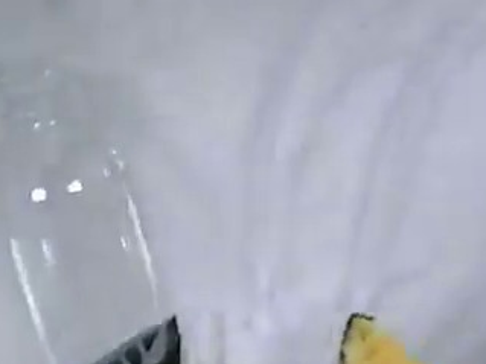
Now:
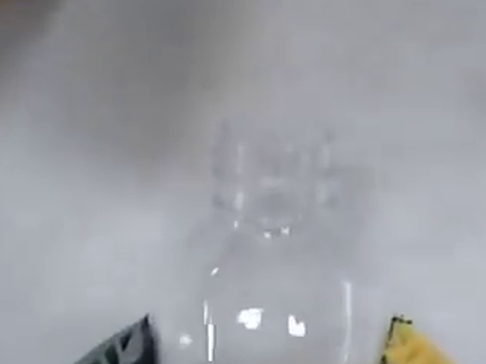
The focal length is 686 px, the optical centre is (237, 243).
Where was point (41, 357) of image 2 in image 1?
out of view
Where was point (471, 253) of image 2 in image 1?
[157, 131]
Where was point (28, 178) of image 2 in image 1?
out of view
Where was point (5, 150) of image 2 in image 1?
out of view
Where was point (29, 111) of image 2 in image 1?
out of view
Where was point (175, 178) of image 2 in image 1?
out of view
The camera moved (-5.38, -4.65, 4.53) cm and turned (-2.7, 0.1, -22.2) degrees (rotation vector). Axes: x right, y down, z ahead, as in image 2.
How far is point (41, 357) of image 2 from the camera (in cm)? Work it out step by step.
In image 1: out of view, so can't triangulate
Estimated depth ≈ 15.9 cm
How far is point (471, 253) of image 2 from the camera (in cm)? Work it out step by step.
In image 1: (157, 131)
Lens distortion: small
With the camera's turn undone = (157, 131) rotated by (2.7, -0.1, 22.2) degrees = (210, 76)
Parallax in x = 210 - 471 = -261 px
Pixels from centre = 210 - 237 = -27 px
Depth = (focal length * move right - pixels from centre * move ahead) / parallax = (686 * (-5.38) - (-27) * 4.53) / (-261) = (-3690.68 - (-122.31)) / (-261) = -3568.37 / (-261) = 13.7 cm
